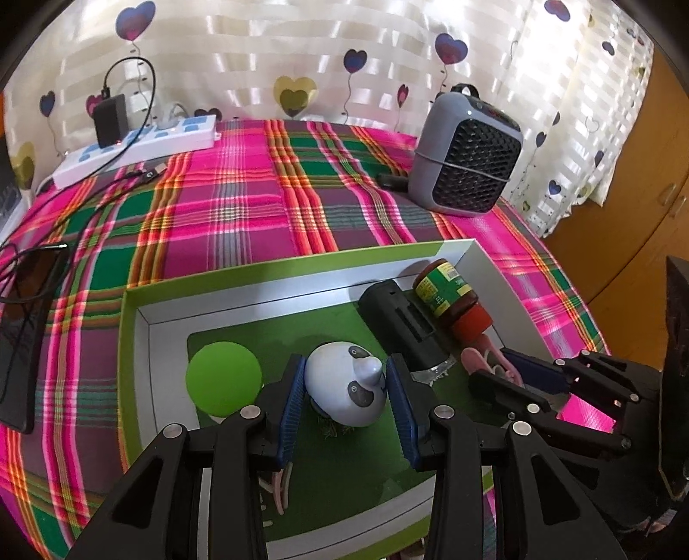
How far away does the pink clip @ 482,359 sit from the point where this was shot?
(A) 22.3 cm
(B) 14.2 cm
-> B
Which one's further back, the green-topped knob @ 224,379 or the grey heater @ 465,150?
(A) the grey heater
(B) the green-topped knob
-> A
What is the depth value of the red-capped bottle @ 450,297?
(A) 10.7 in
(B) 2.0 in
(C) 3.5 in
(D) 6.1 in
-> D
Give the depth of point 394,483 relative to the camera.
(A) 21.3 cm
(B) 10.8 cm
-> B
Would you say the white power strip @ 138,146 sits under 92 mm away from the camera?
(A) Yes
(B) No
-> B
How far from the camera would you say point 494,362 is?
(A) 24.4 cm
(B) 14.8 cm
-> B
